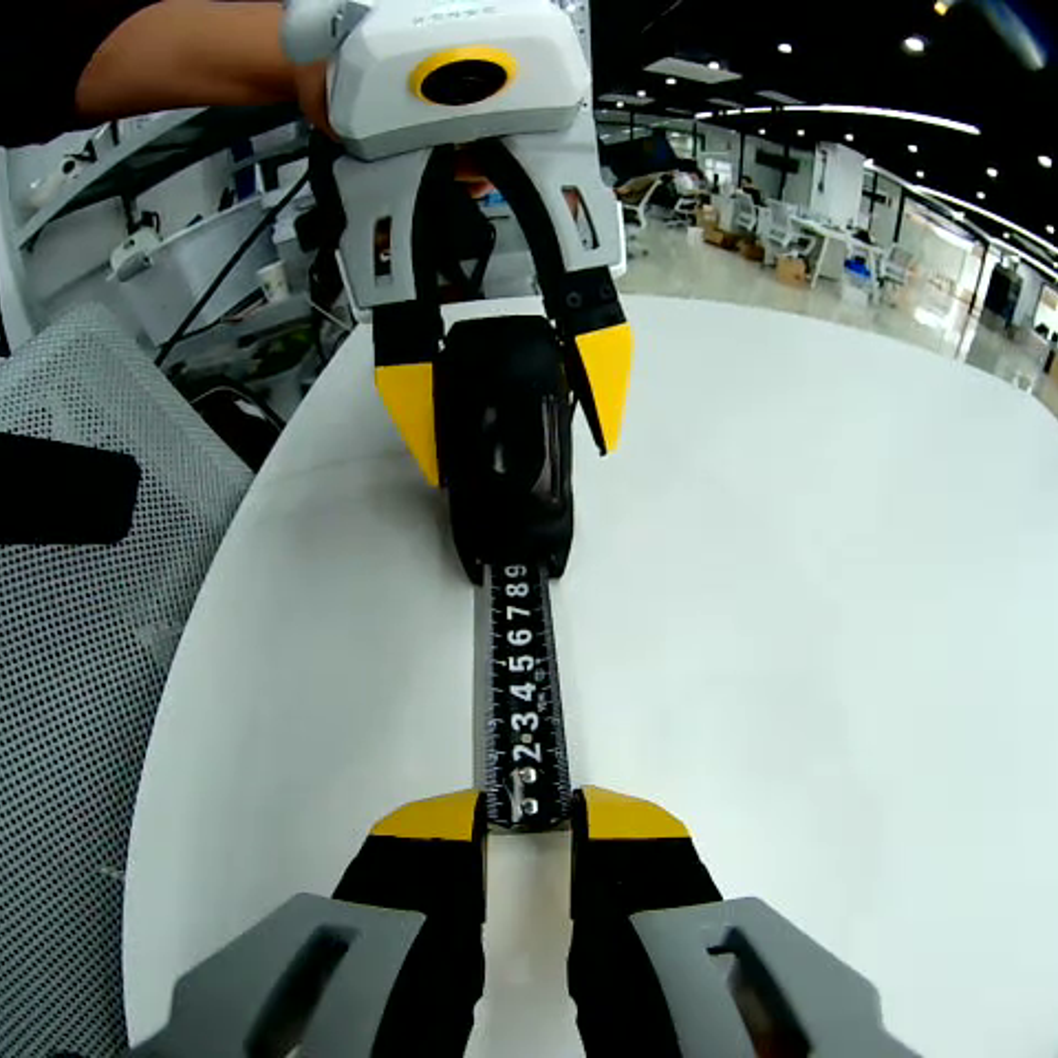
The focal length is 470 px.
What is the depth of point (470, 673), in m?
0.159
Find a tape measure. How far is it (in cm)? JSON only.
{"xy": [527, 754], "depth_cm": 12.4}
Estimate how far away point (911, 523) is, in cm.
20.1
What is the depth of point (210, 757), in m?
0.133
